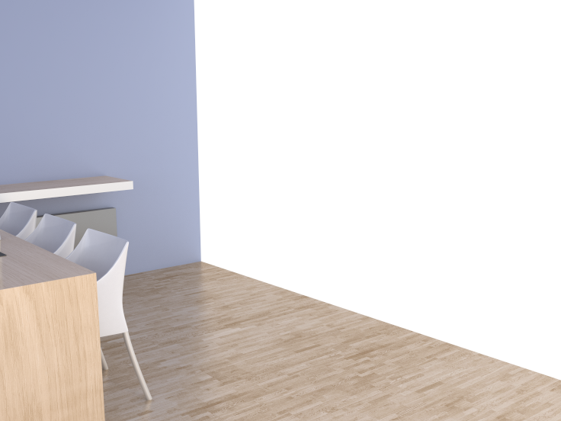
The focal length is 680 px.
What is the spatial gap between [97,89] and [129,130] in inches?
16.2

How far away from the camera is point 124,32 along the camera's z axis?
5.29m

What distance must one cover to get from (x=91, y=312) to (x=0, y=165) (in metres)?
2.41

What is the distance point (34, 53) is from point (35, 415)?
3.00 meters

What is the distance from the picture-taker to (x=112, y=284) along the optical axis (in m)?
3.07

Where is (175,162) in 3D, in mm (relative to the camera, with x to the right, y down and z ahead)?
(-893, -404, 5733)

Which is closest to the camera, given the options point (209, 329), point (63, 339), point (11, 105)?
point (63, 339)

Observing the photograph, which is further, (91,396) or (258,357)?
(258,357)

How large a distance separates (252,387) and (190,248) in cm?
268

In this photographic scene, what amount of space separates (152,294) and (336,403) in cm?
220

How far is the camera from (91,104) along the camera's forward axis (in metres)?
5.18

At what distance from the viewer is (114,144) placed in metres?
5.35

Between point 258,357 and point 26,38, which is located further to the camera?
point 26,38

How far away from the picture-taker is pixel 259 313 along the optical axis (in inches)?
179

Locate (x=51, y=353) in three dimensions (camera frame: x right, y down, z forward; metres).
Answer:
(-0.95, 0.59, 2.75)

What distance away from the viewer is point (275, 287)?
5.20m

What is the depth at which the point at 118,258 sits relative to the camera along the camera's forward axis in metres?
3.07

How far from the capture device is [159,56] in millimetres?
5513

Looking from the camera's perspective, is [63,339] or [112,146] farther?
[112,146]

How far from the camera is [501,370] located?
363cm

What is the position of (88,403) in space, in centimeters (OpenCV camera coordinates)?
(-84, 84, 288)

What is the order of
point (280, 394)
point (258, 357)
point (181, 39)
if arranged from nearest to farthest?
point (280, 394), point (258, 357), point (181, 39)

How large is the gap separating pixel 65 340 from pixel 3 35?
2811 millimetres
